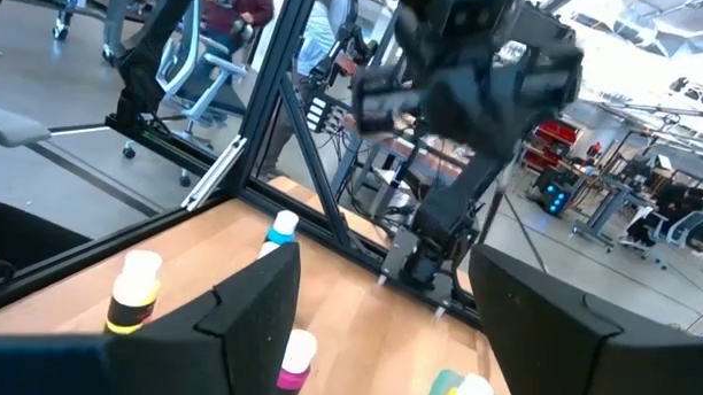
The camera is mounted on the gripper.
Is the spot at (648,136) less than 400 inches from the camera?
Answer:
Yes.
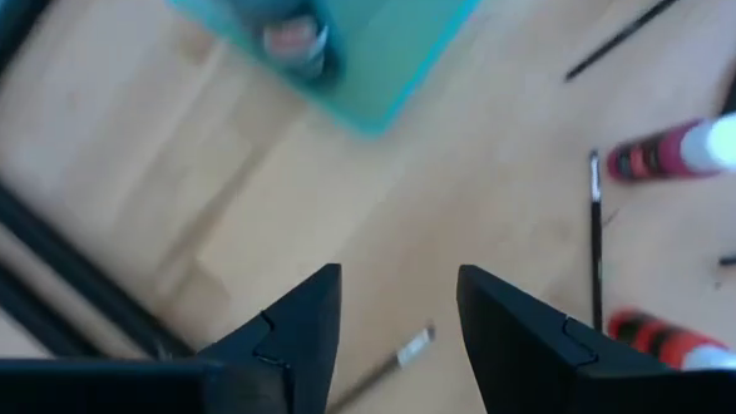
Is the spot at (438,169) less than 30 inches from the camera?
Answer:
Yes.
